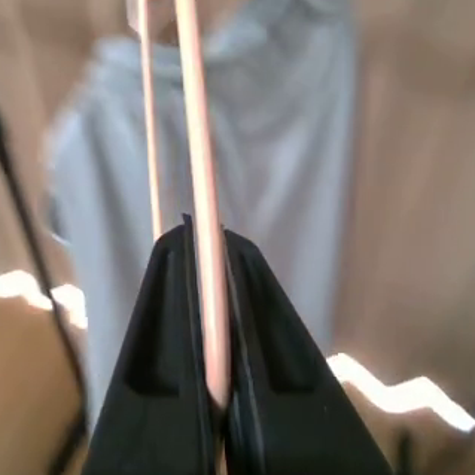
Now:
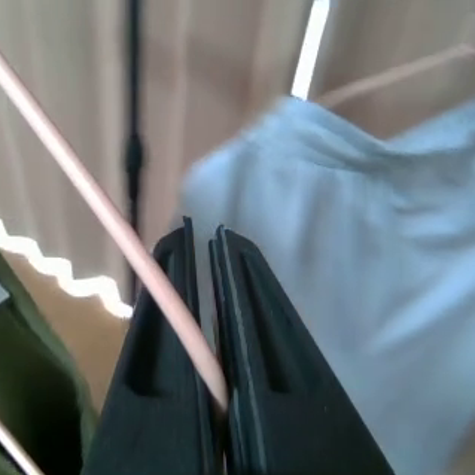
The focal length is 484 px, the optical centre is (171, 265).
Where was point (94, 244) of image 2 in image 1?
[0, 241]
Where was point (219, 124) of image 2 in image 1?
[76, 84]
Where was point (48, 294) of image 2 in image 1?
out of view
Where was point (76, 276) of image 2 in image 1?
out of view
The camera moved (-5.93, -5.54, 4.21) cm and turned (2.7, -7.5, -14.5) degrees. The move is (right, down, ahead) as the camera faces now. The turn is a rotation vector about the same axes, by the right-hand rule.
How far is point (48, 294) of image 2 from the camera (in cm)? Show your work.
Match in image 1: out of view, so can't triangulate
Depth by eye ~ 146.4 cm
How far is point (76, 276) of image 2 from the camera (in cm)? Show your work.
Match in image 1: out of view, so can't triangulate
Depth by eye ~ 146.2 cm
